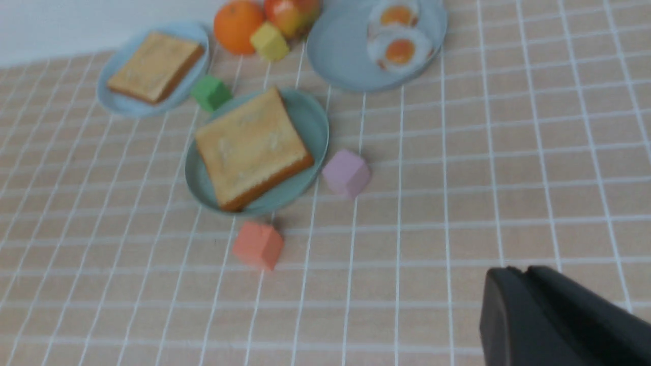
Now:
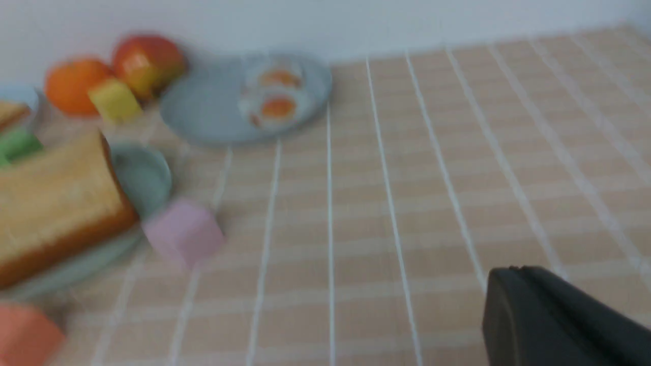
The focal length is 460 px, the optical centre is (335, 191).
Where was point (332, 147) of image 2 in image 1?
[442, 90]
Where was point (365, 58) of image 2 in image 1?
out of view
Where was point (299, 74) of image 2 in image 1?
[416, 11]
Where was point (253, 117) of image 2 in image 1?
[380, 61]
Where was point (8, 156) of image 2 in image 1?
[208, 99]
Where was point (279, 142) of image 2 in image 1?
[403, 84]
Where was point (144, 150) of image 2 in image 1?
[298, 94]
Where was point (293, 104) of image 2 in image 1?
[413, 48]
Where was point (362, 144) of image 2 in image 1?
[467, 87]
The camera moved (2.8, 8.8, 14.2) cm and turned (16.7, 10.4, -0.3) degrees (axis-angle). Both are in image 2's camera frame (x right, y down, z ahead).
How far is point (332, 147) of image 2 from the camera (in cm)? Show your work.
Same point in image 1: (442, 90)
Lens distortion: small
Corrected for the turn = (442, 90) rotated by (-16.7, -10.4, 0.3) degrees = (355, 227)
Shift in y = 227 - 147 = 80 px
Pixels from centre = 227 - 191 = 36 px
Depth = (focal length * move down - pixels from centre * move ahead) / shift = (460 * 8.8 - 36 * 14.2) / 80 = (4048 - 511.2) / 80 = 3536.8 / 80 = 44.2 cm
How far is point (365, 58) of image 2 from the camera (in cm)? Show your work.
Same point in image 1: out of view, so can't triangulate
Depth by eye ≈ 56.6 cm
